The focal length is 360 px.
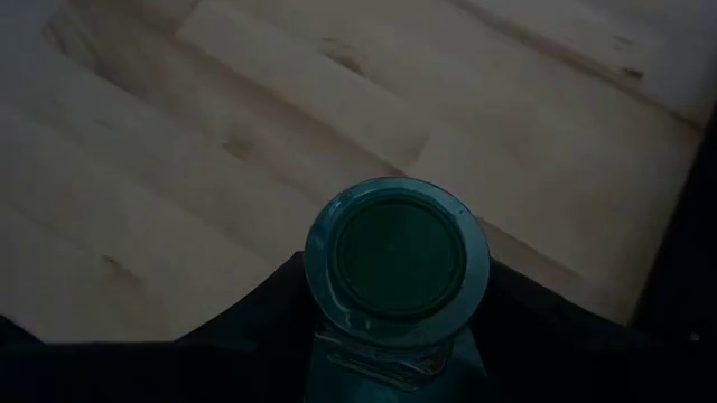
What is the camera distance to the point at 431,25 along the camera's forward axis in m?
0.262

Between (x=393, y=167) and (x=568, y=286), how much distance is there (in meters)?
0.133

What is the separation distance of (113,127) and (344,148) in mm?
152

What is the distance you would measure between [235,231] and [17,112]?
0.546 ft

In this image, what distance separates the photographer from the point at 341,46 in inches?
10.04

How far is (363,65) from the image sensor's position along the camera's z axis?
0.253 metres

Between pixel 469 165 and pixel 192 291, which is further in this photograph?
pixel 469 165

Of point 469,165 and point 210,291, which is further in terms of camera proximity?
point 469,165

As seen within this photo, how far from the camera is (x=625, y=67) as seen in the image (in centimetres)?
26.2

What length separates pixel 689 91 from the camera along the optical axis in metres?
0.261

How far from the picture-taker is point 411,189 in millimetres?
87

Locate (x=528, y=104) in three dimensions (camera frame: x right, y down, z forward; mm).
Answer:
(116, -69, 253)

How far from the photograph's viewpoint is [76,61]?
0.245 meters

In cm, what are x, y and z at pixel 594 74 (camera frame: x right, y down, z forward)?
(16.7, -9.3, 26.0)

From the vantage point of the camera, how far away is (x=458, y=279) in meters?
0.080

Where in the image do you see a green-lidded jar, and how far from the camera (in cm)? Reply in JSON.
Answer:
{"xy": [398, 258], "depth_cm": 8.1}

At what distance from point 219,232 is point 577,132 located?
0.247 metres
